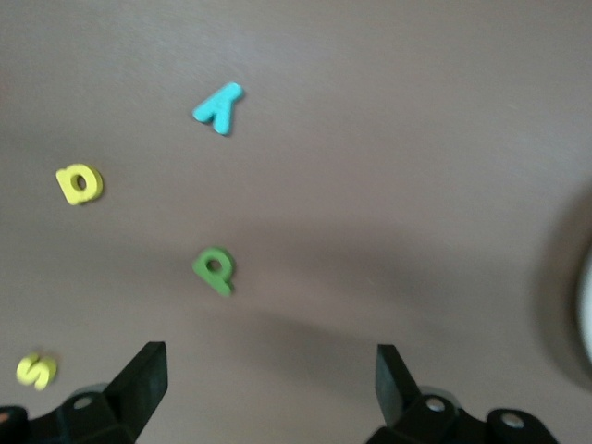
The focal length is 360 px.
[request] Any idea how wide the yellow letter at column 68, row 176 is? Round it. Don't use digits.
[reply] three centimetres
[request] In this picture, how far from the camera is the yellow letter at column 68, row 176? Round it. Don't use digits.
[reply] twenty-four centimetres
